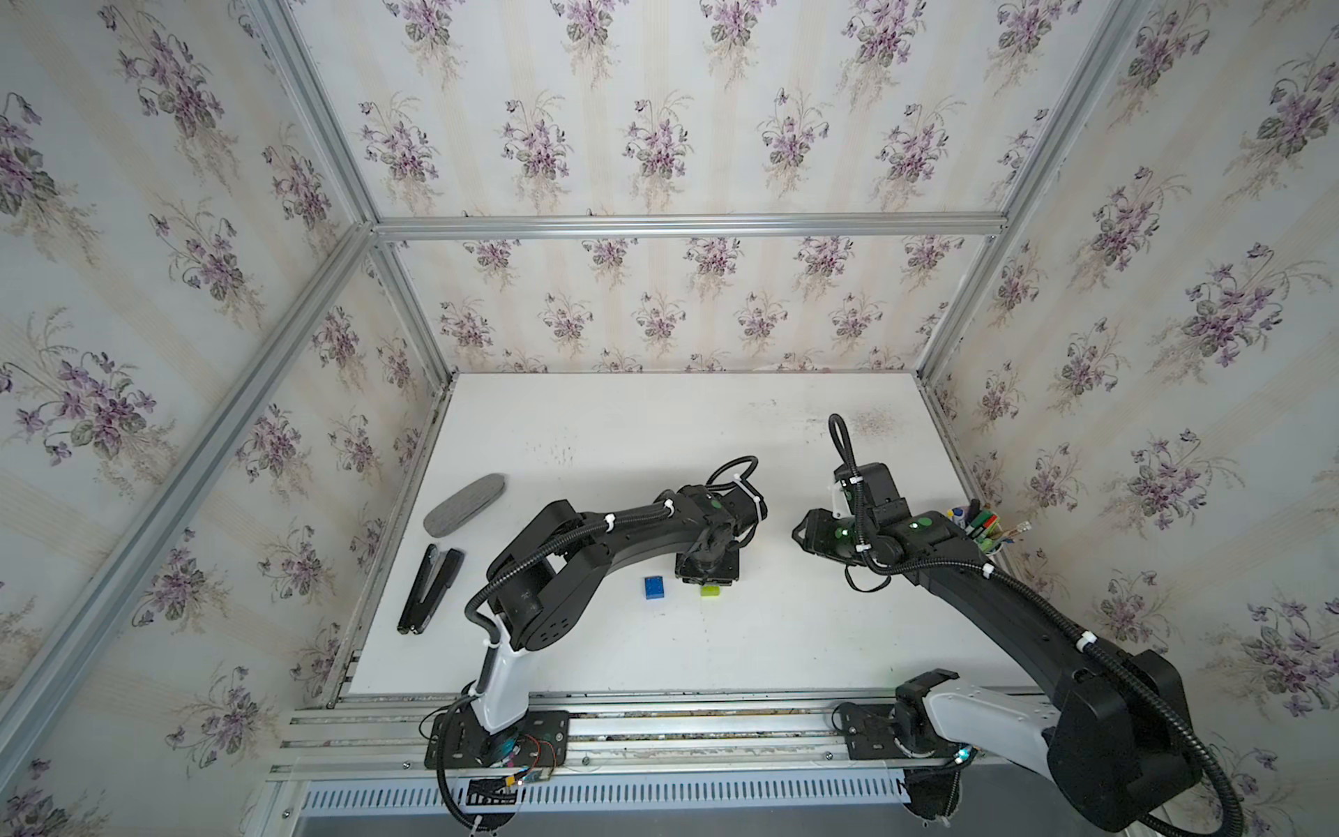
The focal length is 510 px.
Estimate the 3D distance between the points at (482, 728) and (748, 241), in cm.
92.2
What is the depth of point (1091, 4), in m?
0.73
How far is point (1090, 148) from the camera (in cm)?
81.1
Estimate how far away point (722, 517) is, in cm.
66.6
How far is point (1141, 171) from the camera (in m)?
0.73
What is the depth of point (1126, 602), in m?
0.76
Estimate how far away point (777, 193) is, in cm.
95.5
